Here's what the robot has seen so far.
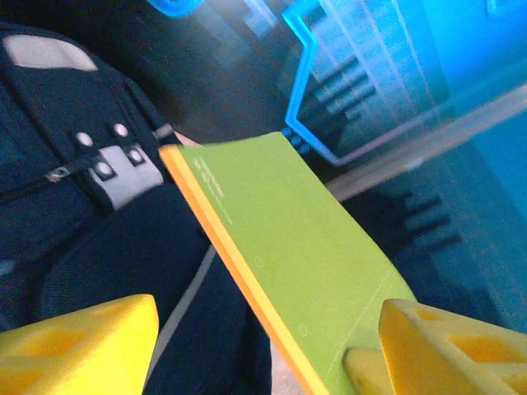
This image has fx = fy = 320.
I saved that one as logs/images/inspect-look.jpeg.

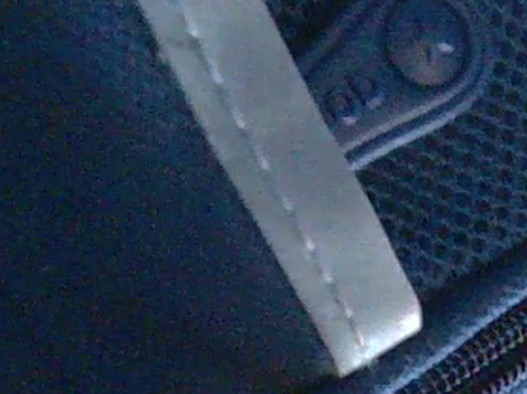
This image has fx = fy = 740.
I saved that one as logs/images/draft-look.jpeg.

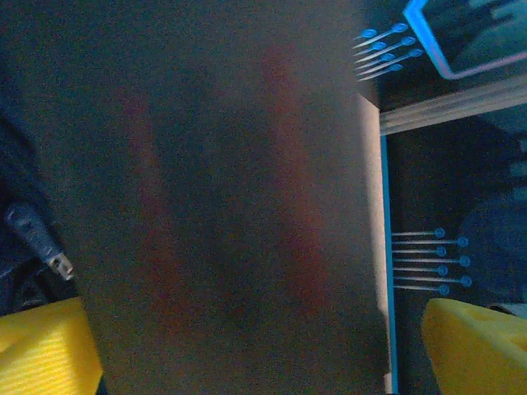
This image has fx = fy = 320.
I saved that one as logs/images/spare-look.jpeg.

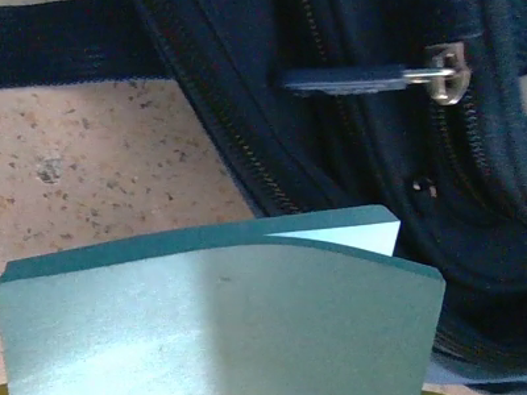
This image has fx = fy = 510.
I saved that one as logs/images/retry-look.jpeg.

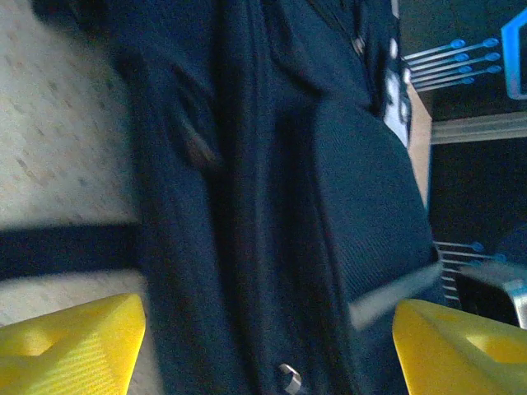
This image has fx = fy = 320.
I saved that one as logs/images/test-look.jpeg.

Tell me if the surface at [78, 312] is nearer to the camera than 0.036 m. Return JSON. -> {"result": false}
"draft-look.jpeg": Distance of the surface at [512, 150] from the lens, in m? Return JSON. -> {"result_m": 0.088}
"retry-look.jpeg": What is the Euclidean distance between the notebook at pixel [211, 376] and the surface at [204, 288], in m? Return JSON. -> {"result_m": 0.015}
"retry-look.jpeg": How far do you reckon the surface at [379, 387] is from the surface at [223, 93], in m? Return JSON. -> {"result_m": 0.070}
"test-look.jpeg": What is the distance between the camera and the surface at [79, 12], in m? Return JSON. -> {"result_m": 0.152}
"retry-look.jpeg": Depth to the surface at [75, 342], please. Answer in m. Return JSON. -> {"result_m": 0.071}
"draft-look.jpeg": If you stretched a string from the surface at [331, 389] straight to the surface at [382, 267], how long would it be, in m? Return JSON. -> {"result_m": 0.016}
